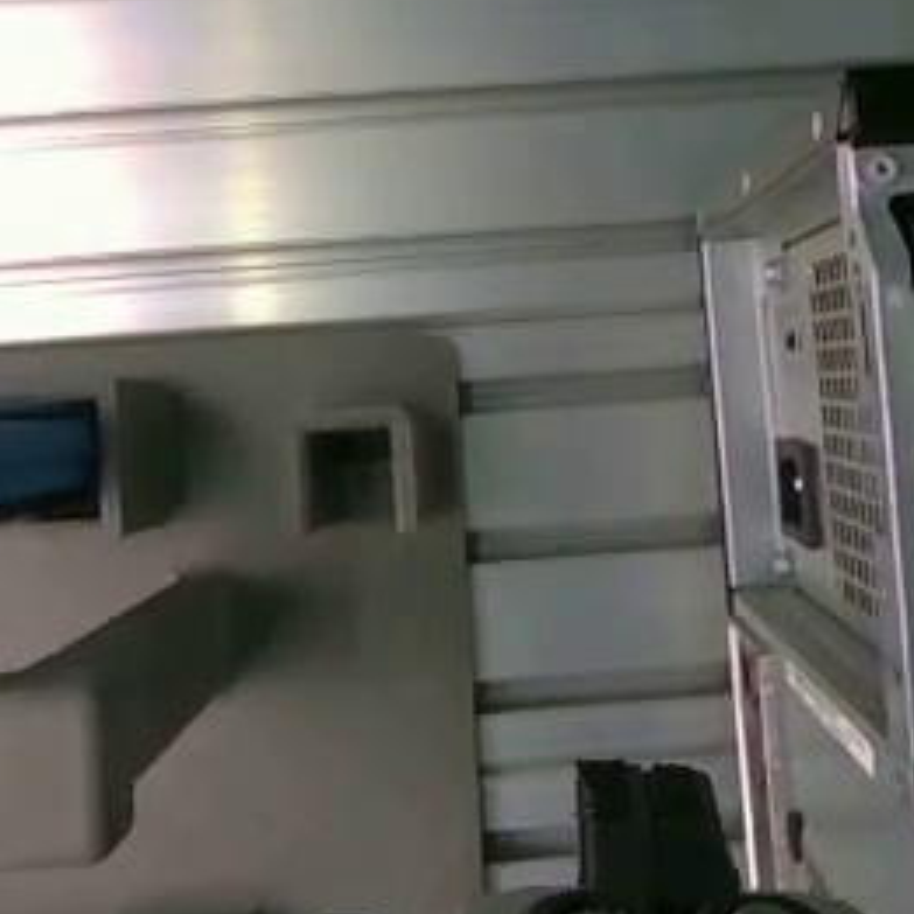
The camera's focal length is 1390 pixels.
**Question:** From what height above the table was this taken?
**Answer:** It's 14.6 inches up.

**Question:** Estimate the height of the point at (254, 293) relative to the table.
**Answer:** It's 0.0 inches up.

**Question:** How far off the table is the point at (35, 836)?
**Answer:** Its height is 5.7 inches.

